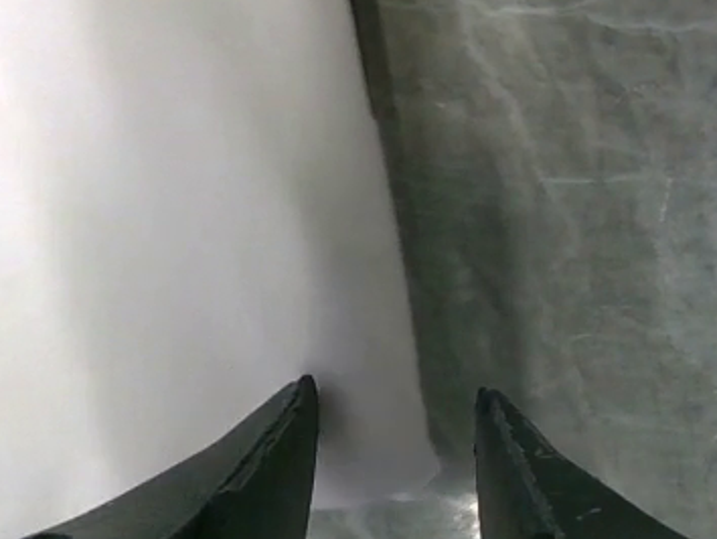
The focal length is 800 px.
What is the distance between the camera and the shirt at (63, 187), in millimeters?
Approx. 174 millimeters.
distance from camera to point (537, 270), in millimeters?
Approx. 158 millimeters.
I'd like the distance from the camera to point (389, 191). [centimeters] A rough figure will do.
Approx. 16 centimeters.
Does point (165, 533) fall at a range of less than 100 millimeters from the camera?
Yes.
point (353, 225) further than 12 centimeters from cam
Yes.
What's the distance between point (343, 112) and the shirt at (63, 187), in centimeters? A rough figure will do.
Approx. 6 centimeters.
